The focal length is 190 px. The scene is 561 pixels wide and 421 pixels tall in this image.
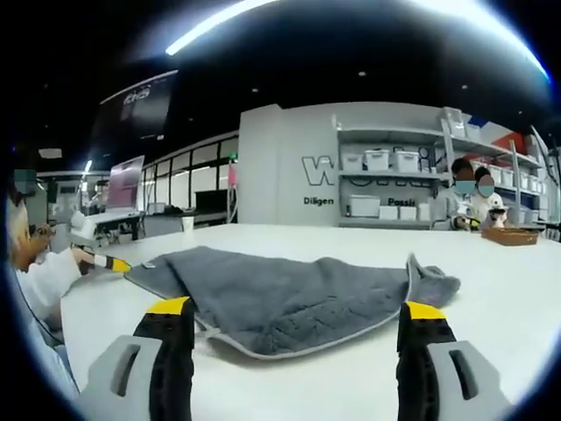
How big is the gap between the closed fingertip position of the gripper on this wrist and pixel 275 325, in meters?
0.085

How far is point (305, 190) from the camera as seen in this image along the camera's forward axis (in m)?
2.883

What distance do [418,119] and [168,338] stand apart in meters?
3.407

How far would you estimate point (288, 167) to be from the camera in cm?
292.1

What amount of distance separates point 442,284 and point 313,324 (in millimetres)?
267

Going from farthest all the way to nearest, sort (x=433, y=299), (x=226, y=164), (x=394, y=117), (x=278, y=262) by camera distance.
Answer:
1. (x=226, y=164)
2. (x=394, y=117)
3. (x=278, y=262)
4. (x=433, y=299)

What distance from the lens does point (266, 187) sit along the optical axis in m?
2.950

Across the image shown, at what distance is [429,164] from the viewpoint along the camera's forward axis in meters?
2.170

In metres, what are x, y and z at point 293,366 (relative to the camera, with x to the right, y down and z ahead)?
(0.002, 0.141, 0.137)

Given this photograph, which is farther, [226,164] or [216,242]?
[226,164]

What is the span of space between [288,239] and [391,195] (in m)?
2.287

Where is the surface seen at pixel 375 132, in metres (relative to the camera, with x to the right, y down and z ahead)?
(1.067, -1.098, 1.988)

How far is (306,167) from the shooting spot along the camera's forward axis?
284.8cm

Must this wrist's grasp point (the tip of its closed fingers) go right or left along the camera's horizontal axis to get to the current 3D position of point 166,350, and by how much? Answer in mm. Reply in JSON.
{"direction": "left", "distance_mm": 73}

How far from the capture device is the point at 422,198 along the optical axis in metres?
2.275

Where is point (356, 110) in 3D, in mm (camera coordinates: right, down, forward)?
(1057, -1750, 2510)

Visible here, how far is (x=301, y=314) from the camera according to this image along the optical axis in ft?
0.621

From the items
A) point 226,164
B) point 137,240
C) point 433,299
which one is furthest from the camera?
point 226,164

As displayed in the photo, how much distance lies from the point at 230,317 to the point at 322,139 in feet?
9.615

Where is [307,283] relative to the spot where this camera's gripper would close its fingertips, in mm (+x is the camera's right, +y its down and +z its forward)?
(19, 66, 204)

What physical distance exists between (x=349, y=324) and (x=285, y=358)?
0.086m

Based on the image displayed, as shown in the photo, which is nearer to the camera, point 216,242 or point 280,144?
point 216,242

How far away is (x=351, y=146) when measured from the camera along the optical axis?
254.3cm

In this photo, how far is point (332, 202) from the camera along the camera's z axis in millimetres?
2755

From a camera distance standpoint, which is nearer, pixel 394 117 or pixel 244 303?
pixel 244 303

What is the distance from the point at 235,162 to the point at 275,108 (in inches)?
59.80

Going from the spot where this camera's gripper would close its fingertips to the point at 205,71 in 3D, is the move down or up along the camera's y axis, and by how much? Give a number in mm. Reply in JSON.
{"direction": "up", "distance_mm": 2044}
